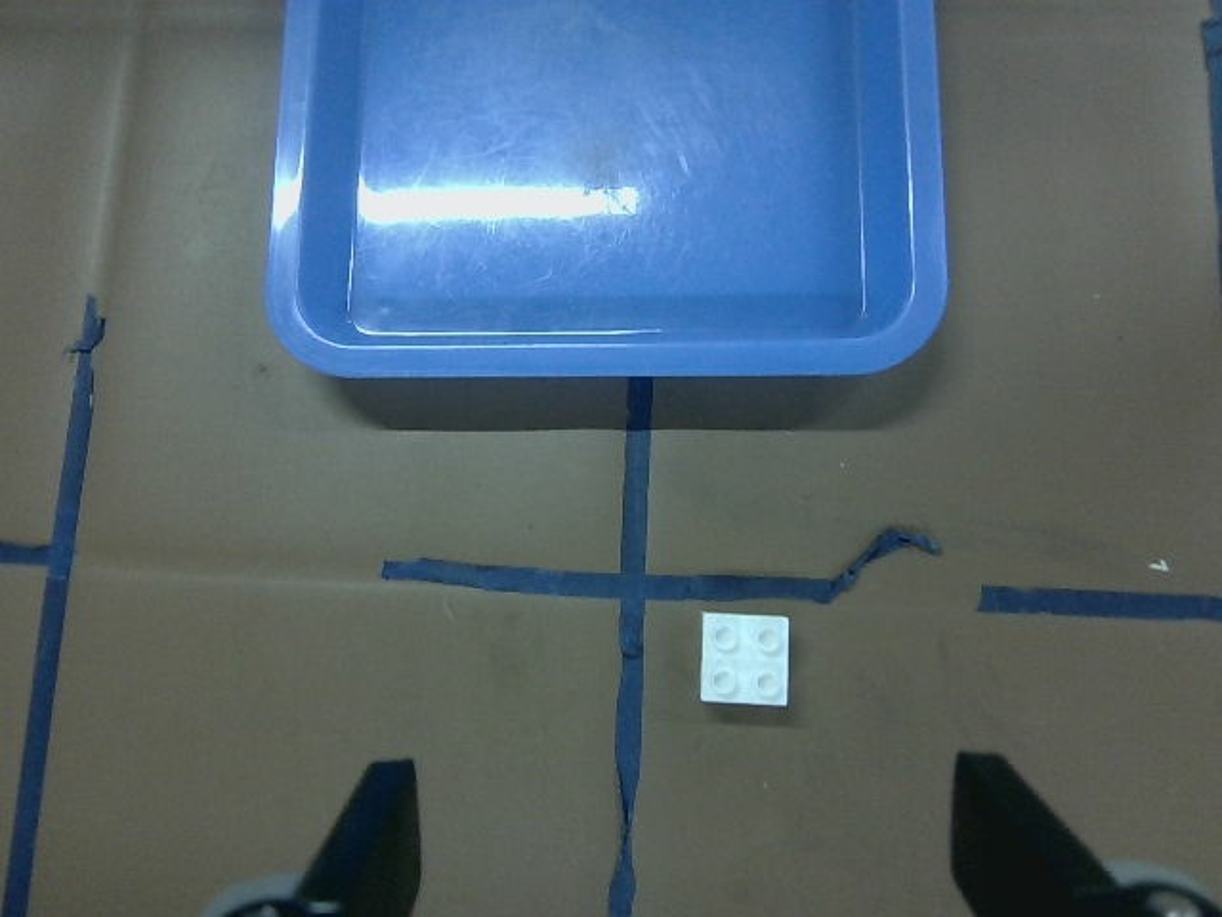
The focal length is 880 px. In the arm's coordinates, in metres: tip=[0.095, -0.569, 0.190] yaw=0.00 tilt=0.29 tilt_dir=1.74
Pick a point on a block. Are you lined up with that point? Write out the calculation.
Block: at (745, 658)
Spot straight below the gripper: (674, 702)
Error right in the picture ≈ 0.027 m
Error up in the picture ≈ 0.017 m
Picture right, in the arm's axes = (cos(yaw), sin(yaw)) = (cos(0.00), sin(0.00)) = (1.000, 0.000)
Picture up, in the arm's axes = (-sin(yaw), cos(yaw)) = (0.000, 1.000)
Move = error right · picture right + error up · picture up = 0.027 · (1.000, 0.000) + 0.017 · (0.000, 1.000) = (0.027, 0.017) m
Target = tip + move = (0.095, -0.569) + (0.027, 0.017) = (0.122, -0.552) m
Length of the move = √(0.027² + 0.017²) = 0.032 m
Lined up (within 0.02 m)? 0.032 ≥ 0.02, so no
